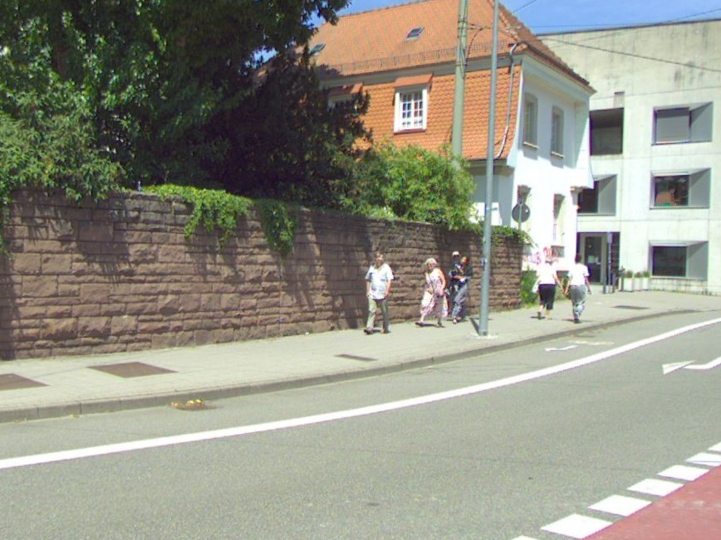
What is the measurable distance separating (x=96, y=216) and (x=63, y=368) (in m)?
2.52

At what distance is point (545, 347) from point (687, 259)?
39907 millimetres

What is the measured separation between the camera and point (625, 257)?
159ft

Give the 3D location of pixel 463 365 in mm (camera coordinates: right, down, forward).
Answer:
(1561, 1448, 13633)

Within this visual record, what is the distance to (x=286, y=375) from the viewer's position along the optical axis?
36.6ft

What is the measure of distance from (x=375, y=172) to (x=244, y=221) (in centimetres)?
813

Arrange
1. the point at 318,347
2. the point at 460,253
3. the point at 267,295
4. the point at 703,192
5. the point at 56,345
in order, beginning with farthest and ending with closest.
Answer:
the point at 703,192 → the point at 460,253 → the point at 267,295 → the point at 318,347 → the point at 56,345

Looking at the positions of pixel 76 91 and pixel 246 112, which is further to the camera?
pixel 246 112

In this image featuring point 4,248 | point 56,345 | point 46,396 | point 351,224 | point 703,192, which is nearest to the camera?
point 46,396

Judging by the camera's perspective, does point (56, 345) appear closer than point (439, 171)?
Yes

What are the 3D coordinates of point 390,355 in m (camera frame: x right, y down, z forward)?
(0.45, 1.34, 13.82)

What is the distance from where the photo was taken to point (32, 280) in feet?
35.6

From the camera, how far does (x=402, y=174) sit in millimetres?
21585

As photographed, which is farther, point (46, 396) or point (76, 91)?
point (76, 91)

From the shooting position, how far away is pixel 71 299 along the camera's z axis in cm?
1136

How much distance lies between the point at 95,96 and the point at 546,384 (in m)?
9.26

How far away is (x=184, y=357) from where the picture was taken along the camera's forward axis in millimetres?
11751

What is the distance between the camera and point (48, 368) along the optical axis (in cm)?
1002

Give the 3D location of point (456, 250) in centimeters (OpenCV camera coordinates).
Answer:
(222, -45, 2100)

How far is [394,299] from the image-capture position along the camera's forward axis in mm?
19556

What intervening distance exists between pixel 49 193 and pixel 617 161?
138 feet

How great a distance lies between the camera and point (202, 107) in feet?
46.9

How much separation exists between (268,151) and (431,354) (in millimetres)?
7369
